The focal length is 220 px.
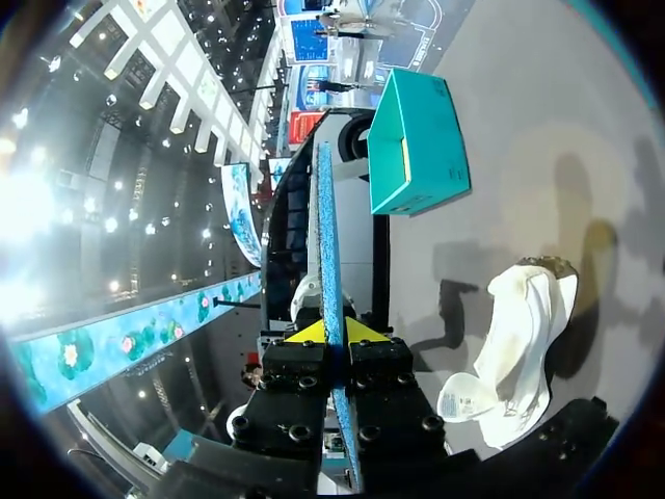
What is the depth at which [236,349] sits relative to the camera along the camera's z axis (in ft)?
19.129

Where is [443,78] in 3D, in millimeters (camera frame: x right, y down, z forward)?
(266, -406, 397)

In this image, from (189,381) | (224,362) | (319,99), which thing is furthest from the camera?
(319,99)

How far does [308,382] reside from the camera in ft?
0.227

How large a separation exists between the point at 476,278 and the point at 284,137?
7.605 meters

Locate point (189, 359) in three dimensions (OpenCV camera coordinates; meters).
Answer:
(-4.373, 3.533, 4.732)

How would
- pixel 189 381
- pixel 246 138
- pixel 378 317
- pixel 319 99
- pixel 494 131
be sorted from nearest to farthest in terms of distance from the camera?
pixel 494 131 < pixel 378 317 < pixel 189 381 < pixel 319 99 < pixel 246 138

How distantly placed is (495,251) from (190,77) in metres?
7.879

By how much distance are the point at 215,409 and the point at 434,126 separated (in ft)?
29.120

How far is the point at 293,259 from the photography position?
111.49 inches

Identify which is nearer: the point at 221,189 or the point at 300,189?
the point at 300,189

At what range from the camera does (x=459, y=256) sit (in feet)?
1.415

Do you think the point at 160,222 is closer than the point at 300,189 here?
No

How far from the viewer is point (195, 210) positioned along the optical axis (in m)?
5.669

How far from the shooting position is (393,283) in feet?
3.101

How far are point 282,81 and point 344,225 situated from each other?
24.359ft

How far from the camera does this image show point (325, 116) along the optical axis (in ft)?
9.028

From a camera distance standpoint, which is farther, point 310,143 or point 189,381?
point 189,381

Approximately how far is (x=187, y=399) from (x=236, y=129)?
921.1 centimetres

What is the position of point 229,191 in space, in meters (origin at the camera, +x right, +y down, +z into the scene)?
(-3.502, -1.555, 6.422)

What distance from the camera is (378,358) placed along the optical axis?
0.075m

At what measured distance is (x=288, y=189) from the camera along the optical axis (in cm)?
273.7

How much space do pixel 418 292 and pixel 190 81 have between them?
778.1cm
